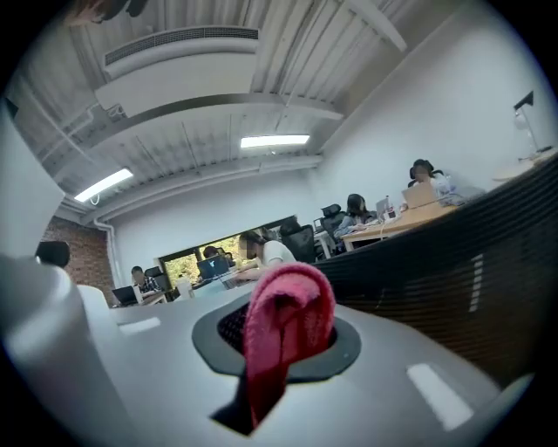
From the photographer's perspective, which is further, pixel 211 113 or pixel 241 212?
pixel 241 212

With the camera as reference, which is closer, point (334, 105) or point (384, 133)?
point (384, 133)

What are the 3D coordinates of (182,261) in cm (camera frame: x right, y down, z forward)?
(-215.8, 93.2, 240.6)

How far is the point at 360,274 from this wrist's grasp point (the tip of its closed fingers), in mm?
75

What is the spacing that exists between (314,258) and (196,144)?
2.556m

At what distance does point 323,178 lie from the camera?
3.190 metres

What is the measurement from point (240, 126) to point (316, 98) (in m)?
1.401

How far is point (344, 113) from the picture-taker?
6.305ft

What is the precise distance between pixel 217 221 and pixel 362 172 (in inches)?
123.68

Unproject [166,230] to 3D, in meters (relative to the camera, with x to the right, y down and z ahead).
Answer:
(-2.484, 0.264, 2.321)

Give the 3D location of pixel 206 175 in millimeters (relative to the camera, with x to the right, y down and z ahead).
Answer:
(-1313, -746, 2054)

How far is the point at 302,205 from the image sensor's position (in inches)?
137.61

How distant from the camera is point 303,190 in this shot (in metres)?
3.587

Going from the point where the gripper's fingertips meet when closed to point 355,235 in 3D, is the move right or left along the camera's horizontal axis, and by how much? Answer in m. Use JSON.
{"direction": "right", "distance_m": 0.701}

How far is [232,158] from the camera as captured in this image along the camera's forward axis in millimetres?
2712

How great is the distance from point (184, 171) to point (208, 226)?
132.4cm

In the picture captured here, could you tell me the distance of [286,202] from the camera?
132.27 inches

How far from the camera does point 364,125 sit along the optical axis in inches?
70.71

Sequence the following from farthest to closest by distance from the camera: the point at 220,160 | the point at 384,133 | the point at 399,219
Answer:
the point at 220,160, the point at 384,133, the point at 399,219

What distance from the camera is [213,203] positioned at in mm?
2758

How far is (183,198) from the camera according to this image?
2535 mm

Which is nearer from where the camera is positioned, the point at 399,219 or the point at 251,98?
the point at 399,219

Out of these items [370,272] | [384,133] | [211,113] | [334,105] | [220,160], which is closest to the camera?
[370,272]

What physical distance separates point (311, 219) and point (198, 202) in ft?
9.299

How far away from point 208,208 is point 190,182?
32.69 inches

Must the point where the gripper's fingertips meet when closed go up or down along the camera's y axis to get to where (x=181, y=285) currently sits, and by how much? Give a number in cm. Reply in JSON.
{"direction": "down", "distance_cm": 33.1}

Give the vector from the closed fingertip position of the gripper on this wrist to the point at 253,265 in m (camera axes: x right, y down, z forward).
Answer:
(-0.282, 0.427, 1.177)
